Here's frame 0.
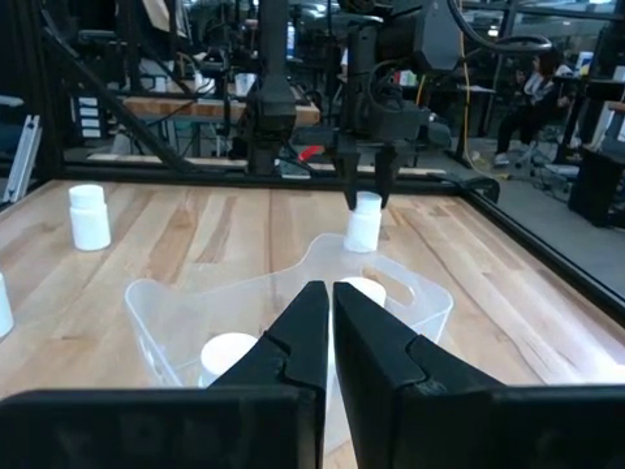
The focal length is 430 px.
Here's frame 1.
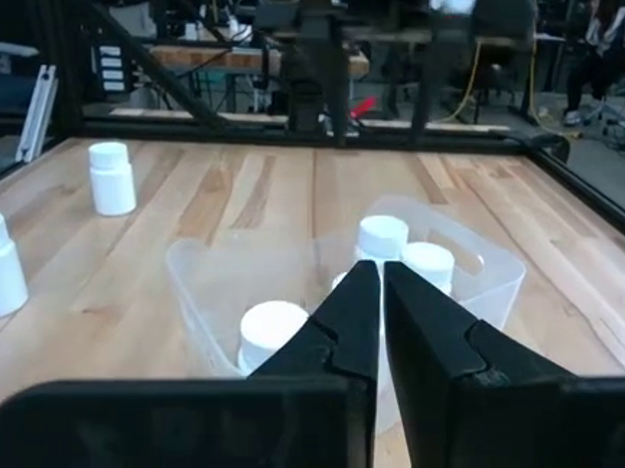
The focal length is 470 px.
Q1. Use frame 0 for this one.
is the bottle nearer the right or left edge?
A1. left

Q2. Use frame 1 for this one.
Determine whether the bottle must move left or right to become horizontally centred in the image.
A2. right

